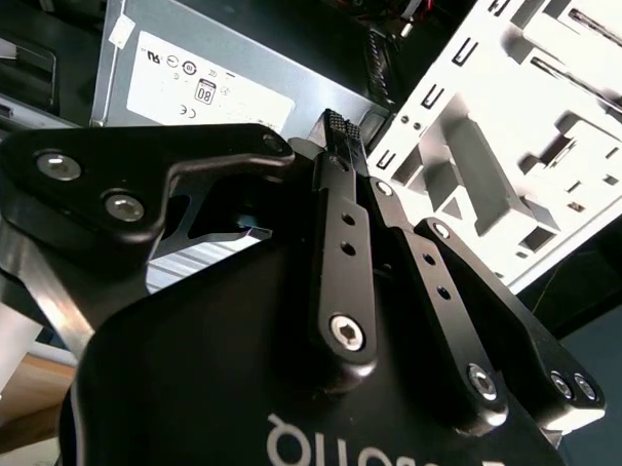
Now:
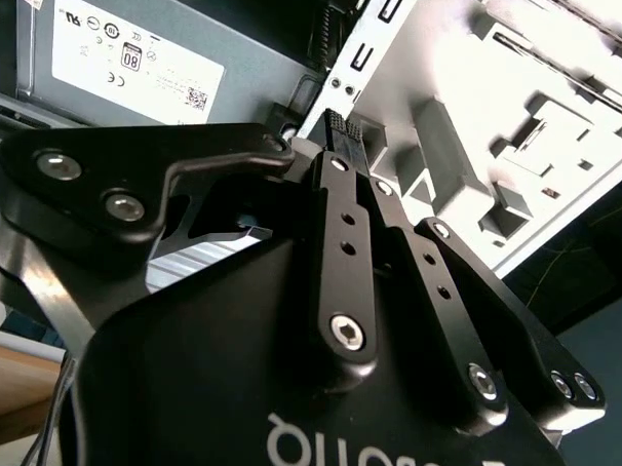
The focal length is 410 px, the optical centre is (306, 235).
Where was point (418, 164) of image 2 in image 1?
[449, 181]
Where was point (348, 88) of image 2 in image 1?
[416, 124]
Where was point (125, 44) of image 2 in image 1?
[201, 80]
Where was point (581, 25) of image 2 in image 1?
[615, 49]
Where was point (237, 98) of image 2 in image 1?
[304, 129]
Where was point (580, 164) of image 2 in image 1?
[605, 179]
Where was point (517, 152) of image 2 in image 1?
[546, 169]
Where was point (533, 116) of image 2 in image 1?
[563, 135]
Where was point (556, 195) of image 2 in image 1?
[581, 209]
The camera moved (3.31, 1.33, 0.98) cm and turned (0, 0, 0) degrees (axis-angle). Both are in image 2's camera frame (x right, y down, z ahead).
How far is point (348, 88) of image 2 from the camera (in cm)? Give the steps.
In image 1: (416, 124)
Lens distortion: small
Without the rotation = (416, 124) rotated by (0, 0, 0) degrees = (416, 124)
Disparity in x = 416 - 348 = 68 px
Pixels from centre = 416 - 306 = 110 px
Depth = (focal length * move right - pixels from centre * move ahead) / disparity = (410 * 3.31 - 110 * 0.98) / 68 = (1357.1 - 107.8) / 68 = 1249.3 / 68 = 18.4 cm
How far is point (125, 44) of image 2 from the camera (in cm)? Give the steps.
In image 1: (201, 80)
Lens distortion: small
Without the rotation = (201, 80) rotated by (0, 0, 0) degrees = (201, 80)
Disparity in x = 201 - 125 = 76 px
Pixels from centre = 201 - 306 = -105 px
Depth = (focal length * move right - pixels from centre * move ahead) / disparity = (410 * 3.31 - (-105) * 0.98) / 76 = (1357.1 - (-102.9)) / 76 = 1460 / 76 = 19.2 cm
